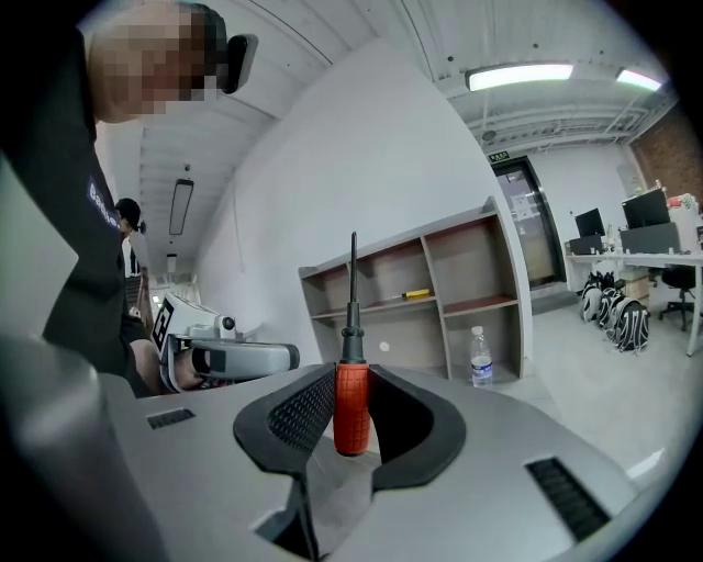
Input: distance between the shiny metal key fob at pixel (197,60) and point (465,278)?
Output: Can't see any shiny metal key fob
